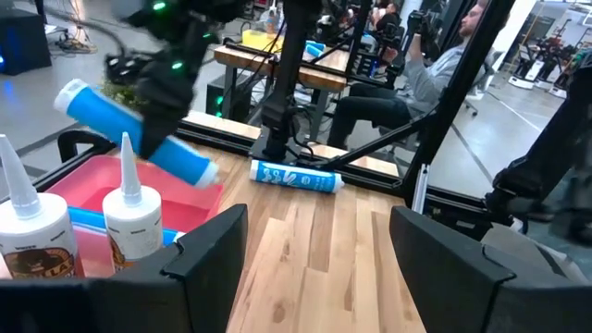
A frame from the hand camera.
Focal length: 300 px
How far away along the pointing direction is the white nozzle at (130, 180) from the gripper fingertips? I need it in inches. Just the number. 5.7
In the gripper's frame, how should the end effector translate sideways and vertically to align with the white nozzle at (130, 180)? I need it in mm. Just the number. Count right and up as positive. [-157, -44]
